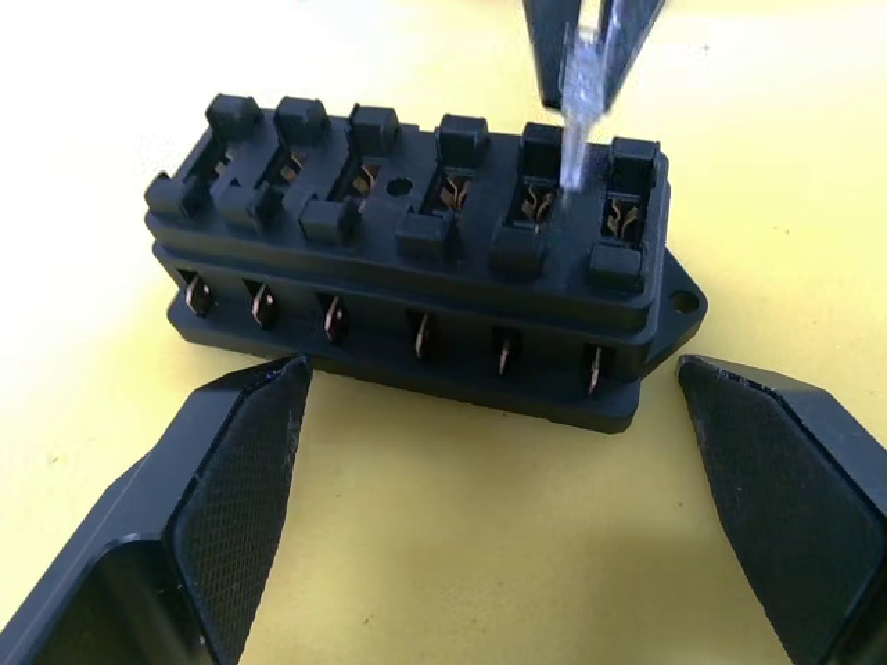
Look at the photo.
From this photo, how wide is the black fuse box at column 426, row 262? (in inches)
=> From the image, the width of the black fuse box at column 426, row 262 is estimated at 1.9 in.
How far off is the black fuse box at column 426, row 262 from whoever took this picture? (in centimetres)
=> The camera sees the black fuse box at column 426, row 262 at a depth of 8.2 cm.
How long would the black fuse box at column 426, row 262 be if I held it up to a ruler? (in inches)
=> The actual length of the black fuse box at column 426, row 262 is close to 4.0 in.
